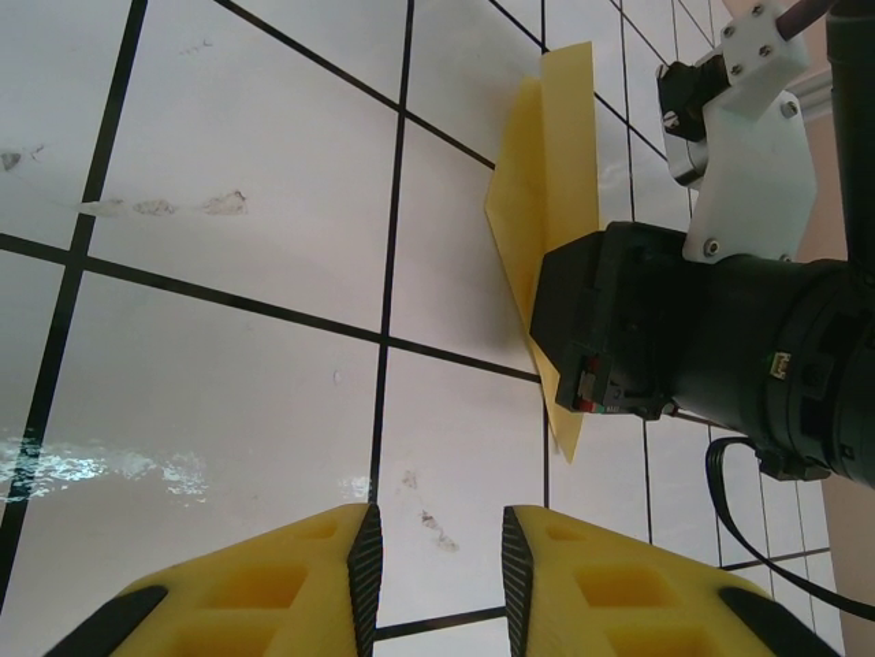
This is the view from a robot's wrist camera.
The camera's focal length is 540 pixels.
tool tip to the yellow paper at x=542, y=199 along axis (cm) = 22
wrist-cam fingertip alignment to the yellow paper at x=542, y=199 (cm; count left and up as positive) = (-5, 1)
